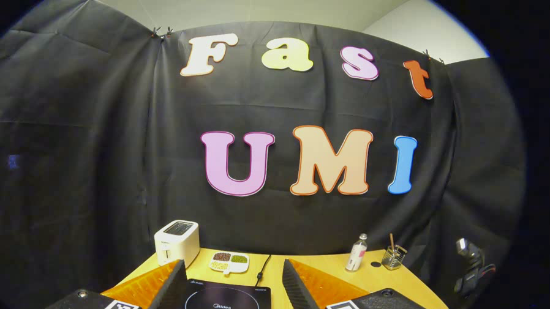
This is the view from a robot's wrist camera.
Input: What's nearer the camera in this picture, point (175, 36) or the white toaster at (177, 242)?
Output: the white toaster at (177, 242)
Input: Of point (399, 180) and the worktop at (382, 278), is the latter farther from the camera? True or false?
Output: false
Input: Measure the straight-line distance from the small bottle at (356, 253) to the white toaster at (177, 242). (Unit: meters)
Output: 0.624 m
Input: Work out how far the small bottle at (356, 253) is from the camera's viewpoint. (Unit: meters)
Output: 0.576 m
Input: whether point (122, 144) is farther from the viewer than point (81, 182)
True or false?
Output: true
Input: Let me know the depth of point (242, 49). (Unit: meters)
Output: 0.801 m
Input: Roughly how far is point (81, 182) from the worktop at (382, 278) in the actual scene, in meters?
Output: 1.197 m
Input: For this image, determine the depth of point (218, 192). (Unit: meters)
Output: 0.751 m
